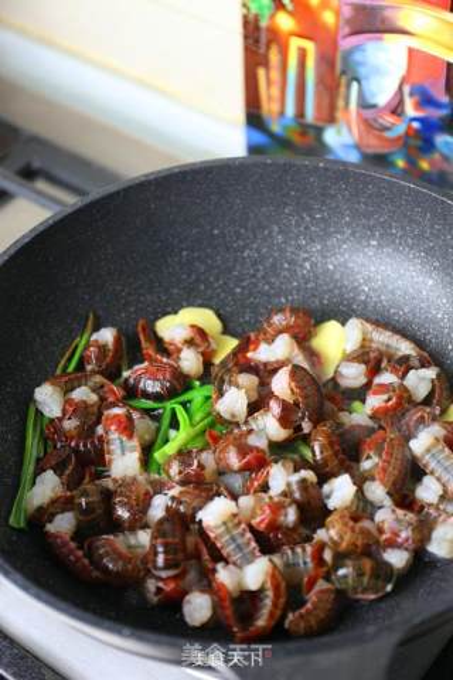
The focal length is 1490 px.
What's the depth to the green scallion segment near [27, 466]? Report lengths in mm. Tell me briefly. About 740 millimeters.
